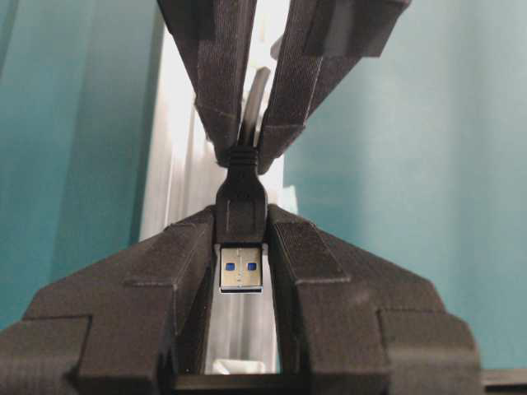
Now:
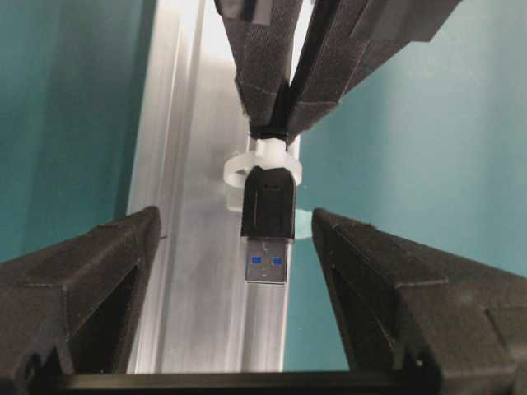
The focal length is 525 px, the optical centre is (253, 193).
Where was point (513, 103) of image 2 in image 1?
[472, 273]
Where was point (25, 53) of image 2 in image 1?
[18, 253]
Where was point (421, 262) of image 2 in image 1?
on the gripper
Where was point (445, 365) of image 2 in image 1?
on the gripper
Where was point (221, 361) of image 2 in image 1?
out of view
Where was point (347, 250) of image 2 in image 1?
on the gripper
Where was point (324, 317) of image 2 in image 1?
out of view
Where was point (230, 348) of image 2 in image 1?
out of view
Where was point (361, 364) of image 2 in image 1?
on the gripper
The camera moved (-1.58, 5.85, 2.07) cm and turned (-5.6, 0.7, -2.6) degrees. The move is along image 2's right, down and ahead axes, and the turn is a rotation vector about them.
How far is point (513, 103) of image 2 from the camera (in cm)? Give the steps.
Match in image 1: (472, 273)
Lens distortion: small
Without the rotation = (472, 273) rotated by (5.6, -0.7, 2.6) degrees = (460, 230)
Parallax in y = 230 − 103 = 127 px
Pixels from centre = 230 − 193 = 37 px
Depth = (focal length × move down − pixels from centre × move ahead) / parallax = (525 × 5.85 − 37 × 2.07) / 127 = (3071.25 − 76.59) / 127 = 2994.66 / 127 = 23.6 cm
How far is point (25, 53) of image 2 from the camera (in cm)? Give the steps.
Match in image 1: (18, 253)
Lens distortion: small
Without the rotation = (18, 253) rotated by (5.6, -0.7, 2.6) degrees = (10, 191)
Parallax in y = 191 − 53 = 138 px
Pixels from centre = 191 − 193 = -2 px
Depth = (focal length × move down − pixels from centre × move ahead) / parallax = (525 × 5.85 − (-2) × 2.07) / 138 = (3071.25 − (-4.14)) / 138 = 3075.39 / 138 = 22.3 cm
